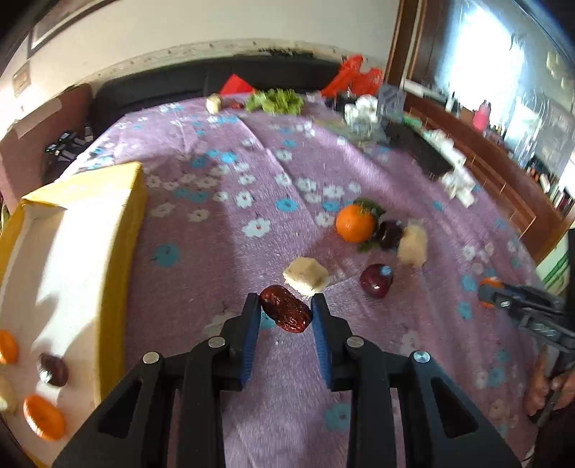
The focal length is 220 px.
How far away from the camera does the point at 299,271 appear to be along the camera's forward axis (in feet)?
0.496

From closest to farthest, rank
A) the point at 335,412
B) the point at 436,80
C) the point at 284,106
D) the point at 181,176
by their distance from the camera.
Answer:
1. the point at 335,412
2. the point at 181,176
3. the point at 284,106
4. the point at 436,80

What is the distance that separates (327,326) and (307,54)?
167.1 cm

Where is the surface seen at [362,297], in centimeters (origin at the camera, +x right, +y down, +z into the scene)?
(6.2, 4.5, 16.8)

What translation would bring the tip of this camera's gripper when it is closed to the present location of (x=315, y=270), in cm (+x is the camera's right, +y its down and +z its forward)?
(2.0, -1.5, 1.9)

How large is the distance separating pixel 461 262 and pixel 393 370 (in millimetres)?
219

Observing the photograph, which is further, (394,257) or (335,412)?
(394,257)

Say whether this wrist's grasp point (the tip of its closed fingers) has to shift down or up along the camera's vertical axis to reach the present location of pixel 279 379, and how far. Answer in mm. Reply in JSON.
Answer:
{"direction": "down", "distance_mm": 53}

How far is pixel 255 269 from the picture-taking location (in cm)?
17.5

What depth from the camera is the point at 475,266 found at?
200mm

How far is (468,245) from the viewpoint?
221 mm

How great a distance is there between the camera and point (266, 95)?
39.6 cm

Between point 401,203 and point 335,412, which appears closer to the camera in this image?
point 335,412

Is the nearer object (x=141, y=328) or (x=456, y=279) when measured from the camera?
(x=141, y=328)

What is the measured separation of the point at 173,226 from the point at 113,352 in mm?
132

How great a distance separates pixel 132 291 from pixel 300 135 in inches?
13.45

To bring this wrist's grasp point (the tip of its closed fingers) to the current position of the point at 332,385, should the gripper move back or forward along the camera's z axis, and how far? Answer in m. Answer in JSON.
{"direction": "back", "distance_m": 0.065}

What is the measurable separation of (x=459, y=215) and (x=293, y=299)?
303 mm

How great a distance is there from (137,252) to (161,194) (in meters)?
0.085

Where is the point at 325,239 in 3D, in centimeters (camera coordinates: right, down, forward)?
(3.6, -0.2, 20.3)

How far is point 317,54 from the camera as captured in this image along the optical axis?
1.141 m

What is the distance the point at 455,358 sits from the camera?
0.128m

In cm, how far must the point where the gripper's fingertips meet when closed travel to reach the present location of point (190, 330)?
7.2

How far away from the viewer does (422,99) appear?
90.3cm

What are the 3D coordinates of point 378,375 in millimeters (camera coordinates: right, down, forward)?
(30, 43, 58)

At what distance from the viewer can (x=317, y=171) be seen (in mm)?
277

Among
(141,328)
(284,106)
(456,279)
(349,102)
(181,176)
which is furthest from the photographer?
(349,102)
